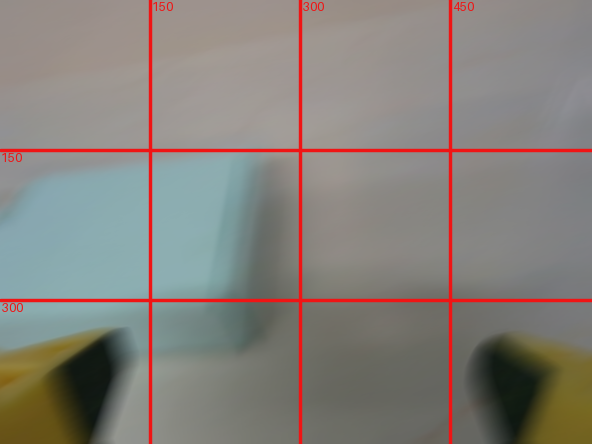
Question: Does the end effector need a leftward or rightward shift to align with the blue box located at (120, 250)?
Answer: left

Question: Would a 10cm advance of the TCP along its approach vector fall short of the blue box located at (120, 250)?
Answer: no

